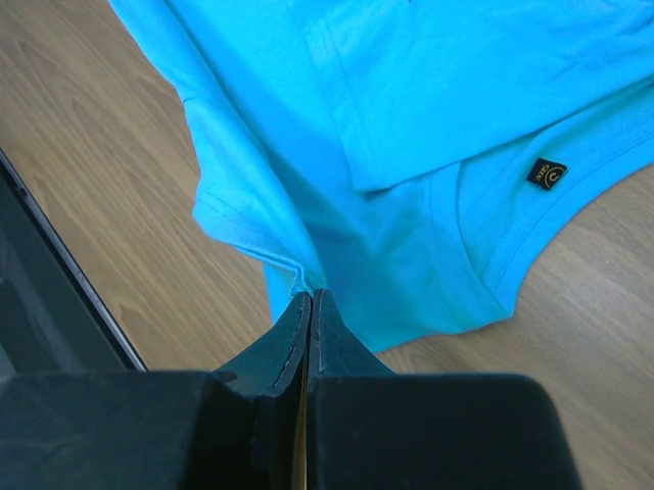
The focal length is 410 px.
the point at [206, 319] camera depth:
333 mm
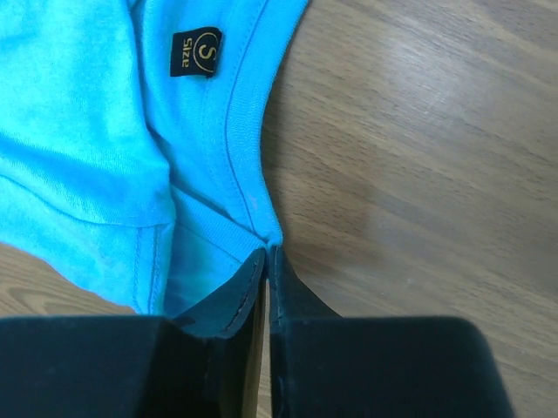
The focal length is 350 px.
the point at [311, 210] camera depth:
144 mm
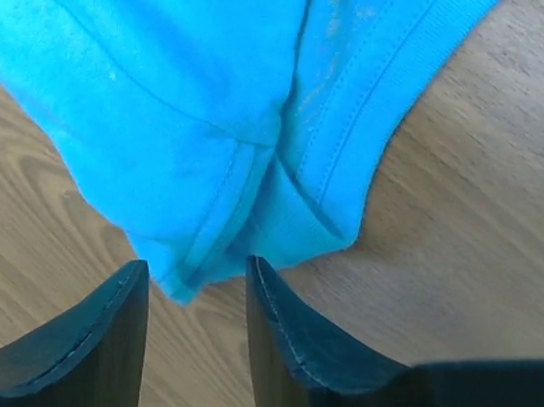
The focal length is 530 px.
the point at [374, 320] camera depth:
183 mm
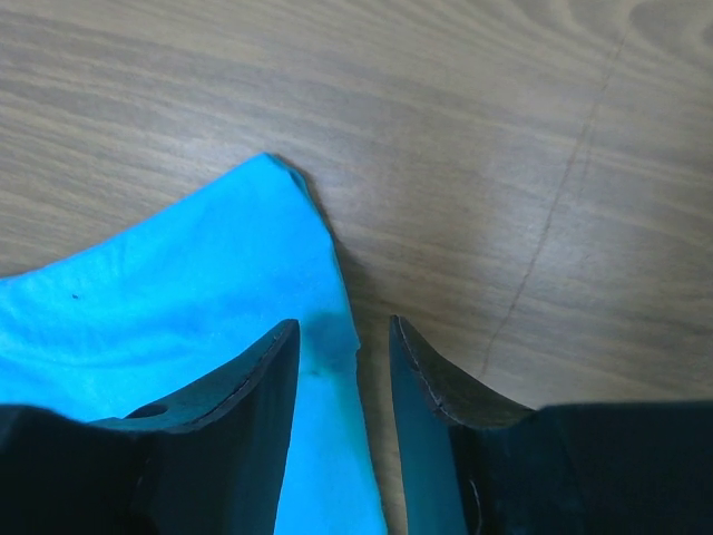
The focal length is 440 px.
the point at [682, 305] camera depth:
157 mm
